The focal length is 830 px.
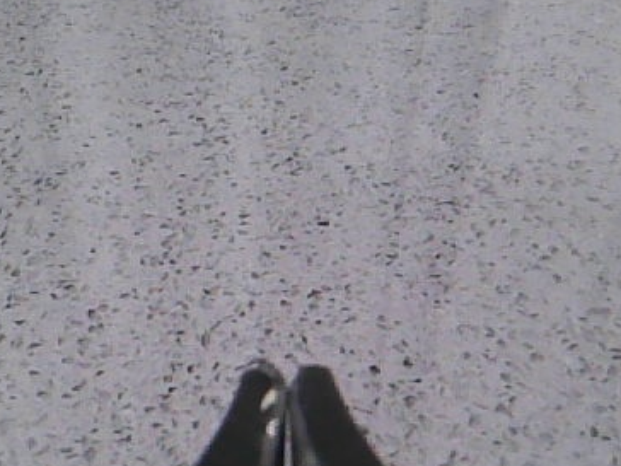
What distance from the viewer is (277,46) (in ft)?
0.968

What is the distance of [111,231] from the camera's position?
212mm

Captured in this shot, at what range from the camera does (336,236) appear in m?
0.215

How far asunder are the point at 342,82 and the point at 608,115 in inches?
3.37

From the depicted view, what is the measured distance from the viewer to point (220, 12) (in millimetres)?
315

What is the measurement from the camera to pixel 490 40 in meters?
0.307

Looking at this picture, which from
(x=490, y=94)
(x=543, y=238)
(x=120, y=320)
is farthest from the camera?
(x=490, y=94)

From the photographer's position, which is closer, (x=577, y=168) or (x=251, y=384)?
(x=251, y=384)

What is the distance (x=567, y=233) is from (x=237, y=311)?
0.296 feet

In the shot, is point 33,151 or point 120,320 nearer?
point 120,320

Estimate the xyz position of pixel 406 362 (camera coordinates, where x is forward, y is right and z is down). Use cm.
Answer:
(18.3, 2.1, 2.8)

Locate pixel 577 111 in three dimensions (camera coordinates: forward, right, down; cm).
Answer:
(27.0, 8.6, -3.9)

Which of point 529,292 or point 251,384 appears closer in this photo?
point 251,384

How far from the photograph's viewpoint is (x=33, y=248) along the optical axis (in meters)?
0.205

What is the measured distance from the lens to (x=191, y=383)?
175 mm

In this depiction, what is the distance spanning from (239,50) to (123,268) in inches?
4.68

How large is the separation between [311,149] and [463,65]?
7.8 centimetres

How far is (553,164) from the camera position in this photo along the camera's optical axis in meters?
0.246

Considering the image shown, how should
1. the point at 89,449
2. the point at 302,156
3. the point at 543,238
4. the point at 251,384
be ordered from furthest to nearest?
the point at 302,156, the point at 543,238, the point at 89,449, the point at 251,384

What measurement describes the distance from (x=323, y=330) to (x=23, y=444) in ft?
0.220

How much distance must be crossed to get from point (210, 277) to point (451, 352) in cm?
5.9

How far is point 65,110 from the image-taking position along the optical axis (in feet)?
0.836

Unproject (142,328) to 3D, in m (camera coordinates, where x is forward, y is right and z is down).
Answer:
(0.186, -0.038, 0.021)
